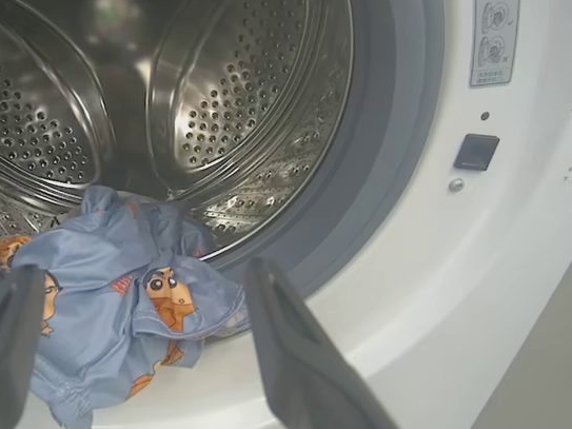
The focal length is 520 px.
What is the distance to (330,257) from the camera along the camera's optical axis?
0.35m

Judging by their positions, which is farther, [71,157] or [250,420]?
[71,157]

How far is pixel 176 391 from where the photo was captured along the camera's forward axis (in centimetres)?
37.2

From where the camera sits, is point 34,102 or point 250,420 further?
point 34,102

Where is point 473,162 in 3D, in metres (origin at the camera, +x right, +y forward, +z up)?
(0.111, 0.350, 0.031)

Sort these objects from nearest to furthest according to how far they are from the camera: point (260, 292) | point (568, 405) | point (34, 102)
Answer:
point (260, 292) → point (34, 102) → point (568, 405)

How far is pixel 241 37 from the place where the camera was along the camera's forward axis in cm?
61.9

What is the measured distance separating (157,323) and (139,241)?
0.07 meters

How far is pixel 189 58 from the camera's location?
1.997 feet

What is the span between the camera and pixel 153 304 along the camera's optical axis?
12.66 inches

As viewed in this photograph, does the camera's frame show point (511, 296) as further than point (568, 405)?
No

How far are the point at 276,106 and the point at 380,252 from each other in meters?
0.35

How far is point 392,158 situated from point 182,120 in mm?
376

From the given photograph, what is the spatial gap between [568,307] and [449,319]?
0.92 meters

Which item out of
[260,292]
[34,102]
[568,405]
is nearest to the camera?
[260,292]

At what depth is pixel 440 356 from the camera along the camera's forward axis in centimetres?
40.5

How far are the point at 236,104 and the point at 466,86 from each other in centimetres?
38.0

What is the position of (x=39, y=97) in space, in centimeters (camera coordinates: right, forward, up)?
(-28.6, 56.7, 13.9)

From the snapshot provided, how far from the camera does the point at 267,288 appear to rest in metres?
0.10

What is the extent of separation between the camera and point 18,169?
1.933 feet

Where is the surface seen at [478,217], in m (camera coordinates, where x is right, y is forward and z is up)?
(0.121, 0.372, -0.003)

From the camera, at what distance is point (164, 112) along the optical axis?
629mm

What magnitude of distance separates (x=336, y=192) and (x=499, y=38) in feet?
0.40
